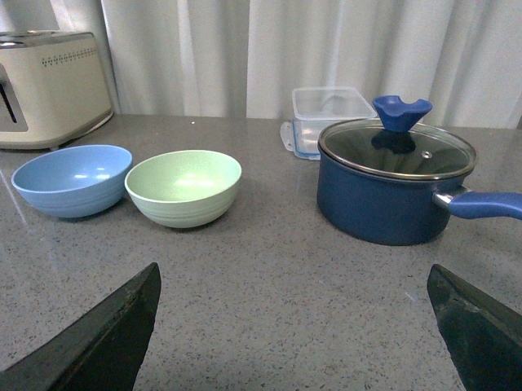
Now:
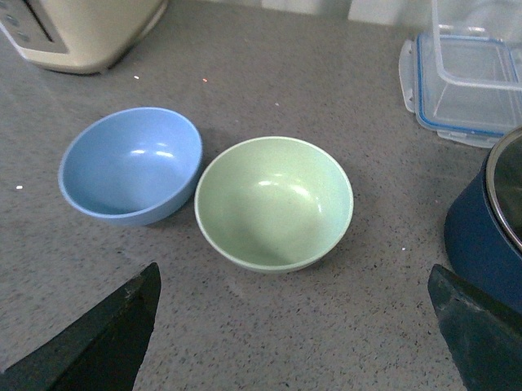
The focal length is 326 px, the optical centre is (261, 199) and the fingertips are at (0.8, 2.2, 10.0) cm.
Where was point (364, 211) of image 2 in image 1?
[260, 199]
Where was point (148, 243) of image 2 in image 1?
[82, 232]
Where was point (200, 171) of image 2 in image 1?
[129, 168]
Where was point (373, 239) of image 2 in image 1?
[267, 211]
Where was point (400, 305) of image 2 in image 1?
[289, 242]
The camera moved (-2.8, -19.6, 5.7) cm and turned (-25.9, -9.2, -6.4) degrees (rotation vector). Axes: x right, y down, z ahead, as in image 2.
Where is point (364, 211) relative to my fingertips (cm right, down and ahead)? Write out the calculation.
Same point in image 1: (260, 199)
Lens distortion: small
Corrected for the turn = (260, 199) rotated by (25.9, 9.2, 6.4) degrees = (326, 43)
Disparity in y = 43 - 211 = -168 px
Pixels from centre = 43 - 199 = -156 px
Depth = (focal length * move down - pixels from centre * move ahead) / disparity = (326 * (-19.6) - (-156) * 5.7) / (-168) = (-6389.6 - (-889.2)) / (-168) = -5500.4 / (-168) = 32.7 cm
Right of the camera = (x - centre x) * depth / focal length = (364 - 261) * 32.7 / 326 = 10.3 cm
Down from the camera = (y - centre y) * depth / focal length = (211 - 199) * 32.7 / 326 = 1.2 cm
From the fingertips = (right, down, depth) - fingertips = (10.3, 1.2, 32.7) - (0.8, 2.2, 10.0) = (9.5, -1.0, 22.7) cm
Between the fingers? no
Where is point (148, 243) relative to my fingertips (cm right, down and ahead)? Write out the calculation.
Same point in image 1: (82, 232)
Lens distortion: small
Corrected for the turn = (82, 232) rotated by (25.9, 9.2, 6.4) degrees = (142, 65)
Disparity in y = 65 - 243 = -178 px
Pixels from centre = 65 - 199 = -134 px
Depth = (focal length * move down - pixels from centre * move ahead) / disparity = (326 * (-19.6) - (-134) * 5.7) / (-178) = (-6389.6 - (-763.8)) / (-178) = -5625.8 / (-178) = 31.6 cm
Right of the camera = (x - centre x) * depth / focal length = (148 - 261) * 31.6 / 326 = -11.0 cm
Down from the camera = (y - centre y) * depth / focal length = (243 - 199) * 31.6 / 326 = 4.3 cm
From the fingertips = (right, down, depth) - fingertips = (-11.0, 4.3, 31.6) - (0.8, 2.2, 10.0) = (-11.8, 2.1, 21.6) cm
Between the fingers? no
